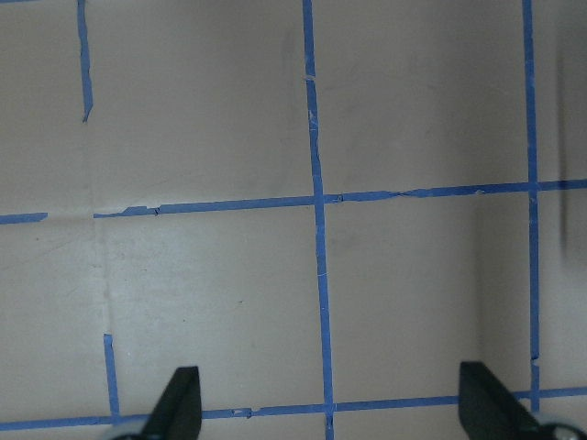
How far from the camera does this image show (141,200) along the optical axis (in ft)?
1.548

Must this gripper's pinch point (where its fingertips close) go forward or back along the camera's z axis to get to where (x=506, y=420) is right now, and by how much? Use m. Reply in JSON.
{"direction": "back", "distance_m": 0.048}

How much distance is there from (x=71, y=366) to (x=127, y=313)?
0.091 meters

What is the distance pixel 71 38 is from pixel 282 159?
262mm

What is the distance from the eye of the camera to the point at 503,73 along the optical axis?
462 mm

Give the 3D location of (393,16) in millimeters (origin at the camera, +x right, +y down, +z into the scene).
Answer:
(105, -219, 458)

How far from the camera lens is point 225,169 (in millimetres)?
470

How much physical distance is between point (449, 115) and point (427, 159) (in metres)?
0.053

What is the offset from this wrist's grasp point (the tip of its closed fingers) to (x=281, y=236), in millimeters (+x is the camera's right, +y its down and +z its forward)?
(-28, -40, 315)

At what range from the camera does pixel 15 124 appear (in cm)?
46.5

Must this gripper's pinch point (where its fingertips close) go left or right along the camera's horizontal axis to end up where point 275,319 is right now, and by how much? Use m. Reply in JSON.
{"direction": "left", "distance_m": 0.034}

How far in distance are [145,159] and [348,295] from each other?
271 mm

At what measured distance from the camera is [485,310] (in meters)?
0.481

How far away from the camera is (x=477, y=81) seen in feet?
1.518

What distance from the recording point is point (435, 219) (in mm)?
474

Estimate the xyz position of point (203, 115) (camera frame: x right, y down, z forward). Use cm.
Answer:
(-10.1, -11.4, 46.5)

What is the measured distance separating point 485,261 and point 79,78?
0.490 m

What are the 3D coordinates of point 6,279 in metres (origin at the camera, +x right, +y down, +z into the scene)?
(-0.325, 0.067, 0.478)

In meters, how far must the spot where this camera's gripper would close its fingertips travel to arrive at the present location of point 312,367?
0.344

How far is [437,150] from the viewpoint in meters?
0.468

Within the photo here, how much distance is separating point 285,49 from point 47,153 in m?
0.285

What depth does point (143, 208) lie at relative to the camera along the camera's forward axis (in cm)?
47.3
